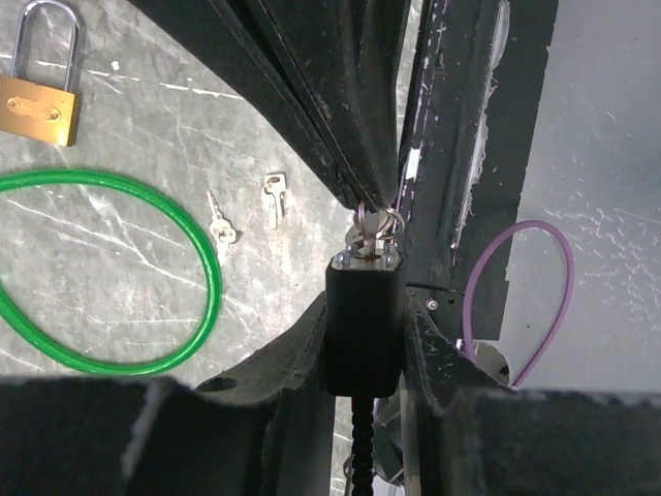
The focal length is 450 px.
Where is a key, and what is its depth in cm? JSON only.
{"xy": [276, 180], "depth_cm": 41.3}
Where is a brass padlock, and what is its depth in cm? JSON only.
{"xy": [36, 109], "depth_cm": 36.6}
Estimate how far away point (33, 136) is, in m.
0.370
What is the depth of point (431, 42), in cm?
41.1
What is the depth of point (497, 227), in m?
0.448
